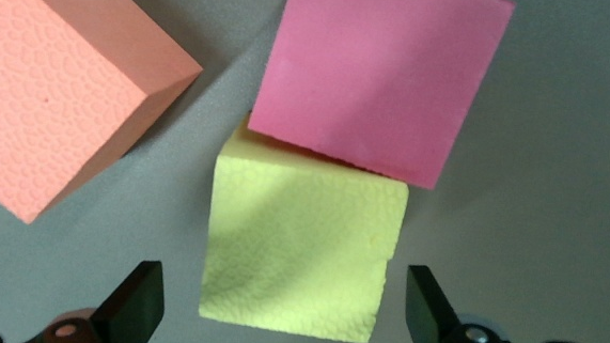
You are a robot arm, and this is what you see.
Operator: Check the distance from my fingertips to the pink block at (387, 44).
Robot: 0.104 m.
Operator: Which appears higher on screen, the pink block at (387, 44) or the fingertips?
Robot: The pink block at (387, 44).
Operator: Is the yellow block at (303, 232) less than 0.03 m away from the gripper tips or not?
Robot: no
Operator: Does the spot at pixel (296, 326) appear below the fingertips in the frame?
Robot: Yes.
